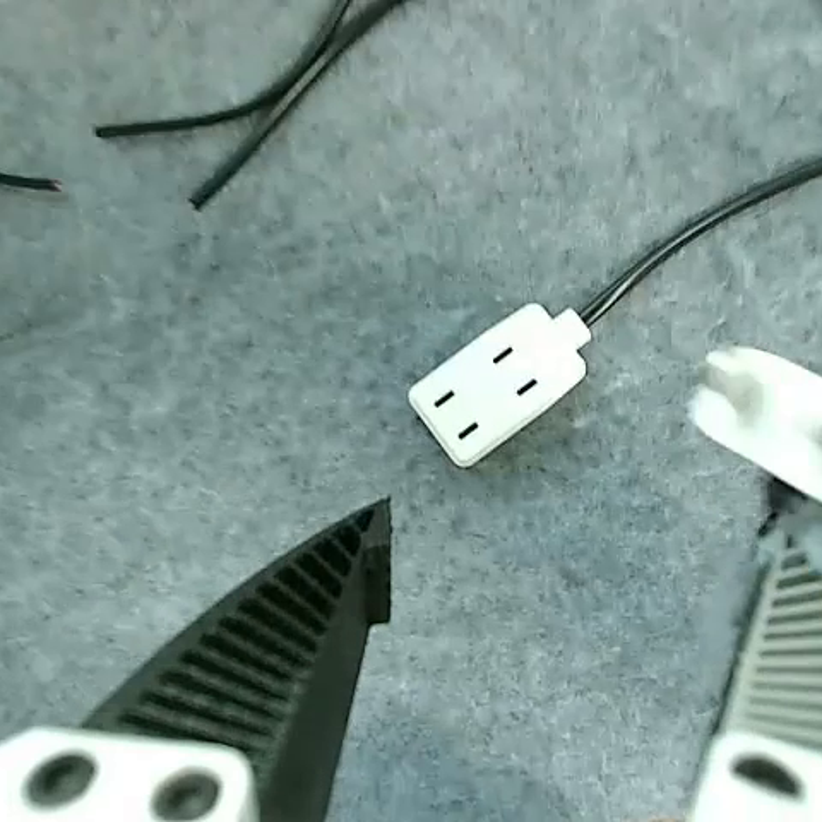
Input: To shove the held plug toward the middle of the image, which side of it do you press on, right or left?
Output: right
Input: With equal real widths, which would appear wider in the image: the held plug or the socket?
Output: the held plug
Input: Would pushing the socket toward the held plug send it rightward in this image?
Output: yes
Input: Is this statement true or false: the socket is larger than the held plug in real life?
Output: true
